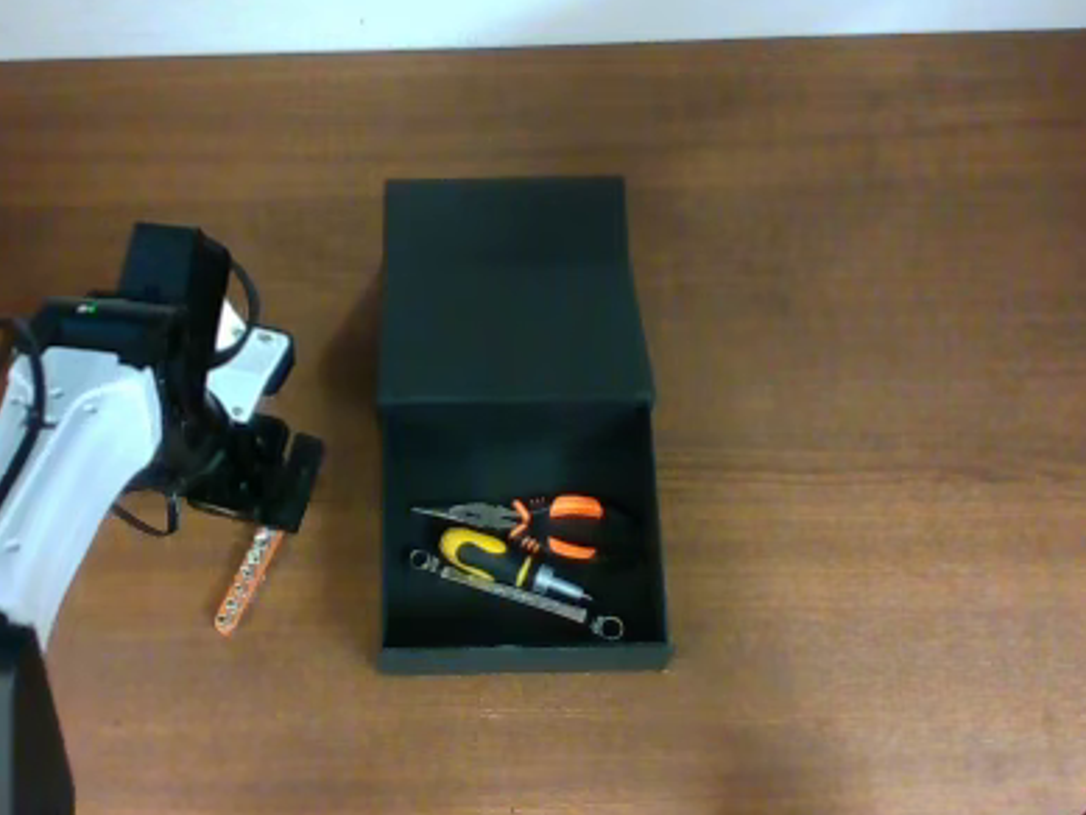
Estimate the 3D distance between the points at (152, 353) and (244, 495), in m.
0.19
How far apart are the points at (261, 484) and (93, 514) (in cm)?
21.7
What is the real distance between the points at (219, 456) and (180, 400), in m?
0.12
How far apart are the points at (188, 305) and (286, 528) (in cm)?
16.9
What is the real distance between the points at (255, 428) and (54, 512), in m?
0.28
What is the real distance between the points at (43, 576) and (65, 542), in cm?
2.6
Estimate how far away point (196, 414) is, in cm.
66.6
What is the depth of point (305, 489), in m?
0.80
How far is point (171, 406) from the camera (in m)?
0.65
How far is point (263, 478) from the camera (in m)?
0.78
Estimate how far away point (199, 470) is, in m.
0.75
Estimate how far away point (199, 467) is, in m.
0.75
